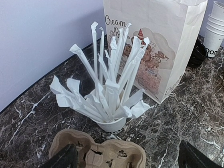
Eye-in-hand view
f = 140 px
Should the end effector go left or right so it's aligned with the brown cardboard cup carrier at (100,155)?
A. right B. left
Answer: B.
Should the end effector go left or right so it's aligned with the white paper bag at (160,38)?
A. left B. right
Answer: B.
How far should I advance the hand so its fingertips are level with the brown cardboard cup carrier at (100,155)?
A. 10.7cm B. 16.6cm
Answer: A.
